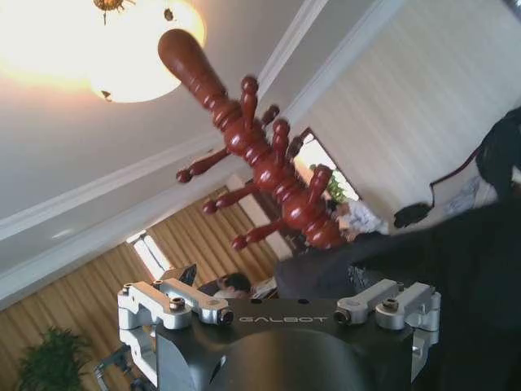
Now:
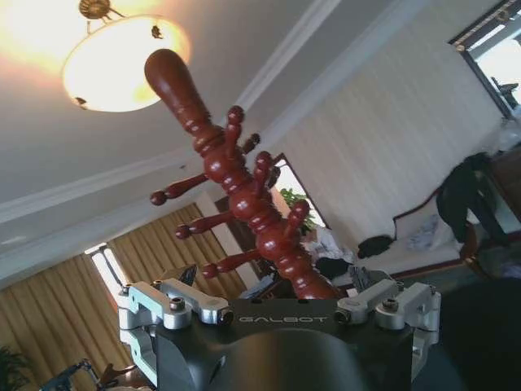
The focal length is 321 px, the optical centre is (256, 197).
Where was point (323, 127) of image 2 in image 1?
[349, 96]
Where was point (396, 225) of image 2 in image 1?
[433, 191]
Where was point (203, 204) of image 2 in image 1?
[233, 185]
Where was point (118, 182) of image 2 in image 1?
[150, 171]
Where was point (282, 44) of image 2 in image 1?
[299, 12]
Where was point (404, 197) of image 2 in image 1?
[441, 161]
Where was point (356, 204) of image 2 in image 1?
[389, 173]
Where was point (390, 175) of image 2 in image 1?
[424, 139]
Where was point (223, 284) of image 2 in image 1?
[260, 263]
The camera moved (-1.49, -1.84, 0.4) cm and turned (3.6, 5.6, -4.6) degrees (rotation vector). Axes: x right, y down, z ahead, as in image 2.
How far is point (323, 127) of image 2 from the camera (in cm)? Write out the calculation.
Same point in image 1: (349, 96)
Lens distortion: small
Corrected for the turn = (349, 96) rotated by (-3.6, -5.6, 4.6) degrees = (321, 126)
Shift in x = 321 - 323 = -2 px, too small to triangulate
Estimated depth ~ 397.8 cm
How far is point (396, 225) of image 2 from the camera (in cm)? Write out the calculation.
Same point in image 1: (433, 191)
Lens distortion: small
Corrected for the turn = (433, 191) rotated by (-3.6, -5.6, 4.6) degrees = (394, 223)
Shift in x = 394 - 396 = -2 px, too small to triangulate
Estimated depth ~ 366.9 cm
